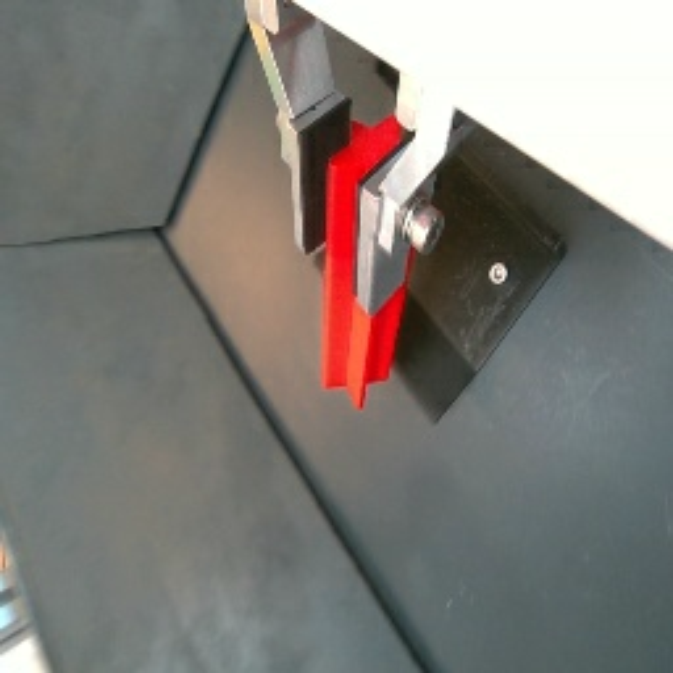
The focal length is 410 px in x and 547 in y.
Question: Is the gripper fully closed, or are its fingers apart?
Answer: The gripper is partly open, with its fingers apart around an object.

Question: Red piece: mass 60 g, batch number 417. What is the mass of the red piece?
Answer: 60 g

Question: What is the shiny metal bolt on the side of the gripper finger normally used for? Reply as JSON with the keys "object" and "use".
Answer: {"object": "bolt", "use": "fastening parts together"}

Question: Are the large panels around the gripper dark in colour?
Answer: Yes, they are.

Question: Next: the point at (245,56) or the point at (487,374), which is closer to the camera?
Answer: the point at (487,374)

